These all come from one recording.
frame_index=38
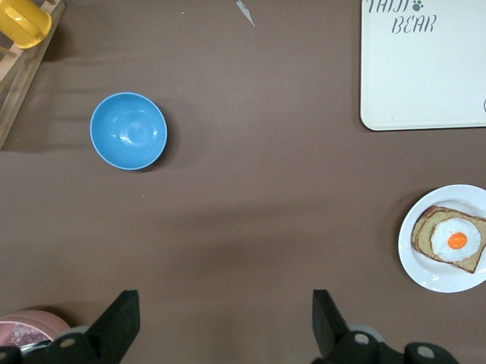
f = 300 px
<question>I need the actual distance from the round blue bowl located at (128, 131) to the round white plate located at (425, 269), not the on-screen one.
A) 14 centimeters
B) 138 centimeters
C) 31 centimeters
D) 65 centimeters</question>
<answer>D</answer>
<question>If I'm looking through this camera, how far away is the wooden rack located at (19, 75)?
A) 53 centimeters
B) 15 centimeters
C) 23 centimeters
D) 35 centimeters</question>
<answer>A</answer>
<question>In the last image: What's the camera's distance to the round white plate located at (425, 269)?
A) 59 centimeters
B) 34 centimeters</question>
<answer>A</answer>
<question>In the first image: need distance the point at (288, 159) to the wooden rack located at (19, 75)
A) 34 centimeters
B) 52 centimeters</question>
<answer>B</answer>
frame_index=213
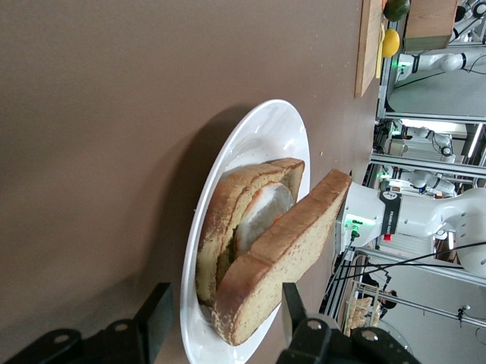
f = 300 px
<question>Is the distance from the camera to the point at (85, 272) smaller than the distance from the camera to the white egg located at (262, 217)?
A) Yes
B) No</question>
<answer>A</answer>
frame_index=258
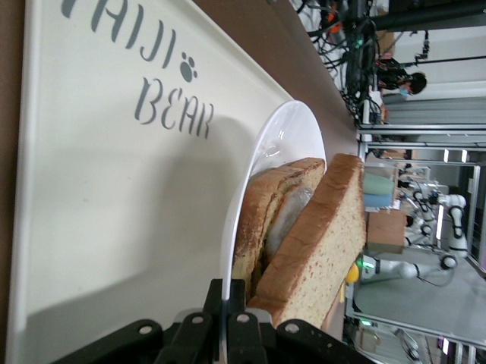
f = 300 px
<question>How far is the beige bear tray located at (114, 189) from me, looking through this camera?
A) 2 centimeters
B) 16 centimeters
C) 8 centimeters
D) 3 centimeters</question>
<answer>B</answer>
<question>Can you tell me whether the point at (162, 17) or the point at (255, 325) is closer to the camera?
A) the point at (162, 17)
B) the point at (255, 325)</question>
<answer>B</answer>
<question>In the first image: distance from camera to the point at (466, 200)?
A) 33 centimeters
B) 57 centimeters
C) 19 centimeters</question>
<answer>B</answer>
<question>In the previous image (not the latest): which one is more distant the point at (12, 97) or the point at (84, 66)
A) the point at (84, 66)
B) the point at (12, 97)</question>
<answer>A</answer>
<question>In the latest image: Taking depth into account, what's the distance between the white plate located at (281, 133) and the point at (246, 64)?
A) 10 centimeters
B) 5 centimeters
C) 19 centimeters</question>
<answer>A</answer>
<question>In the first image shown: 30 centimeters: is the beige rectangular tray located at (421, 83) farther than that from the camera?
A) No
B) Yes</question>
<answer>B</answer>
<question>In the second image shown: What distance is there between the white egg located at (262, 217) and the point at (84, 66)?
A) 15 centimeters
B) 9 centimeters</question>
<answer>A</answer>
